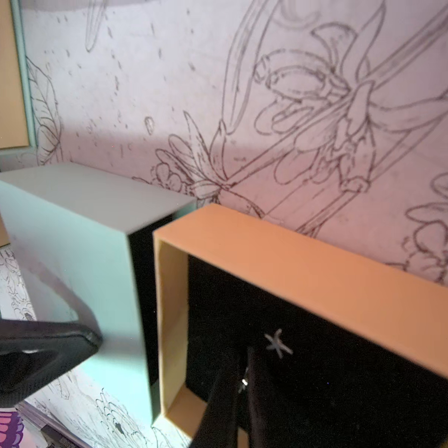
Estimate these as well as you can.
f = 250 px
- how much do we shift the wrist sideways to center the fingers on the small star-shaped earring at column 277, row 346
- Close to 1.1 centimetres to the right.
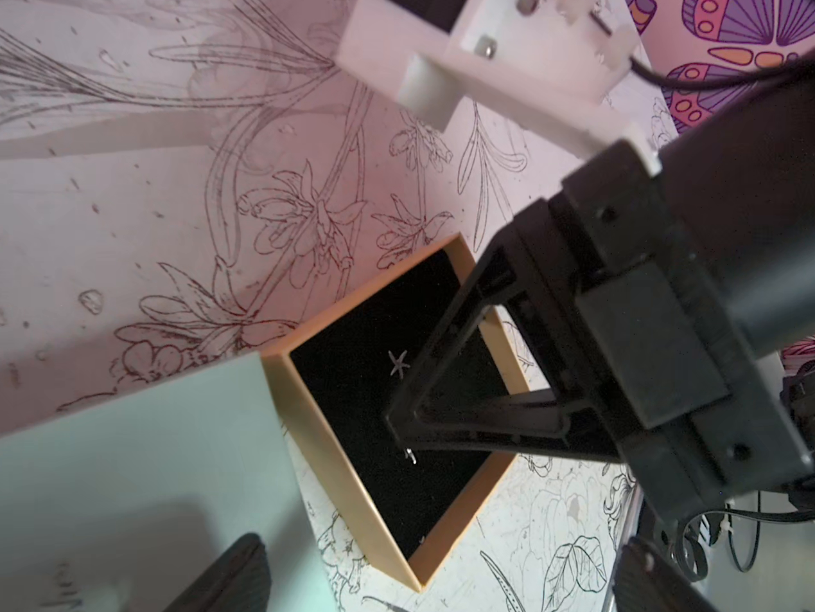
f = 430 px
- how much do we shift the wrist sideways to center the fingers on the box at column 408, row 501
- Close to 1.4 centimetres to the left.
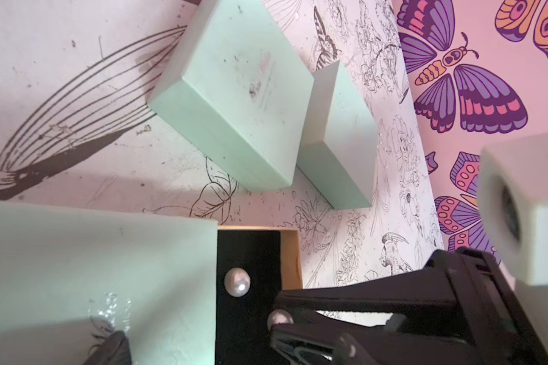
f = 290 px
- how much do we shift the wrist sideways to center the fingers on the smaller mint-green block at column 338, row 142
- Close to 8.5 centimetres to the right.
